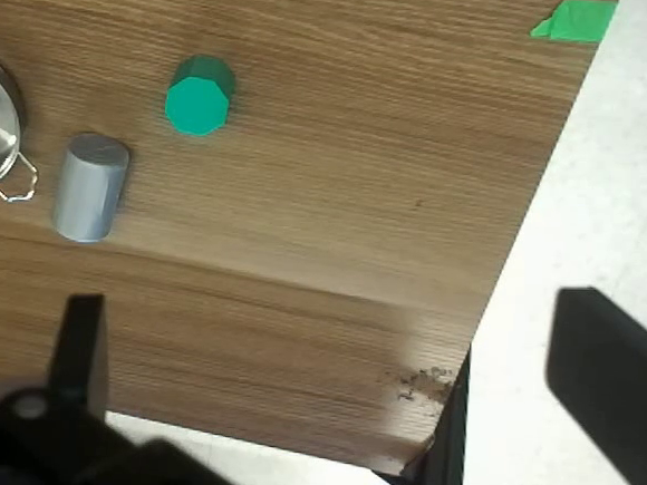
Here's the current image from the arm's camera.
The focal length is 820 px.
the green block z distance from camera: 18.9 in.
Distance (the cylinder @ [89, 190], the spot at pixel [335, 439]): 12.1 in.
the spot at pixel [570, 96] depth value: 20.7 in.
